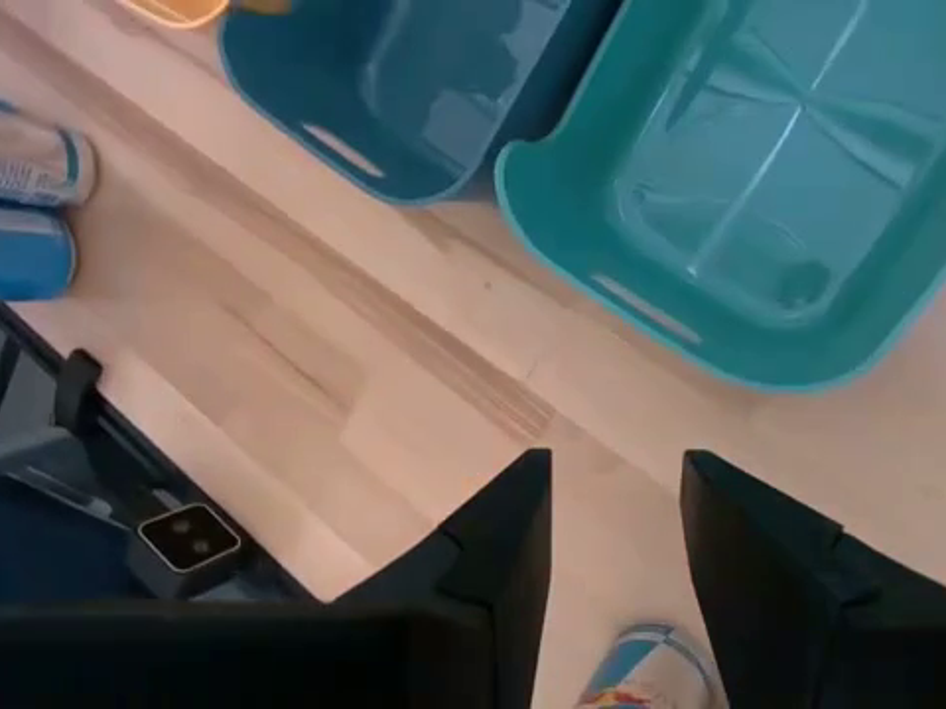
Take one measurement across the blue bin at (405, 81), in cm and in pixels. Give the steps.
True size ≈ 13.3 cm
Edges: (251, 102), (566, 102)
Apparent size = 566 − 251 = 315 px
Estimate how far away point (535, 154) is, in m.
0.239
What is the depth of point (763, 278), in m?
0.271
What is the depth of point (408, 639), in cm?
3.5
